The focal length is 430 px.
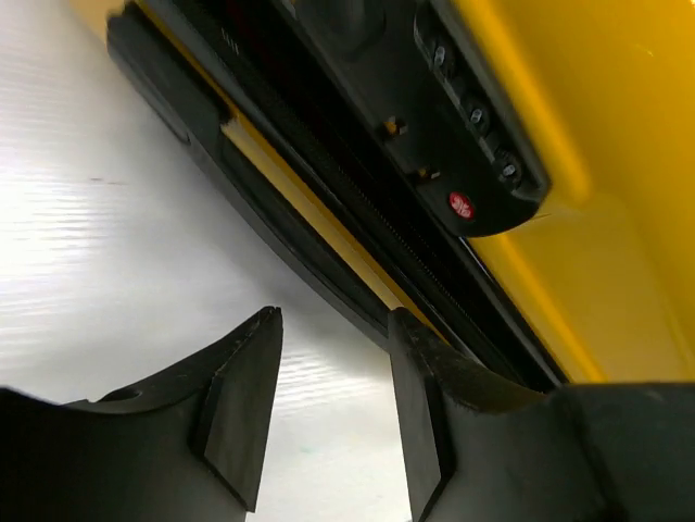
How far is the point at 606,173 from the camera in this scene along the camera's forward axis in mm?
117

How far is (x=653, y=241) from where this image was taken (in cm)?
12.4

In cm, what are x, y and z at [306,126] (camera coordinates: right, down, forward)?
(-1.5, -4.9, 14.8)

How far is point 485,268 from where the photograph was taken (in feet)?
0.538

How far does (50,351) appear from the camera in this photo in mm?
199

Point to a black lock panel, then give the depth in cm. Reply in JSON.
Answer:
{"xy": [478, 163], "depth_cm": 12.4}

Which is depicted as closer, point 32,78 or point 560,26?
point 560,26

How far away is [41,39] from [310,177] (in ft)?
0.507

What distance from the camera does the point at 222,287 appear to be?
0.800 feet

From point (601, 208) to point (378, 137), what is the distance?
0.231 ft

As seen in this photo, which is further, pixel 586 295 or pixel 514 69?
pixel 586 295

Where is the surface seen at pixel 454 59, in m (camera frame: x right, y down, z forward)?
(0.026, -0.052, 0.107)

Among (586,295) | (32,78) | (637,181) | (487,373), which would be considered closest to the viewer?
(487,373)

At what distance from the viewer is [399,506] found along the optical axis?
306 mm

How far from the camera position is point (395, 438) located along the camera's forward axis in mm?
307

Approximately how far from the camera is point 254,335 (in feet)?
0.373

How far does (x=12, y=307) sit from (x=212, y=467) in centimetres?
17.1

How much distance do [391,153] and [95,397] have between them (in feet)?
0.609
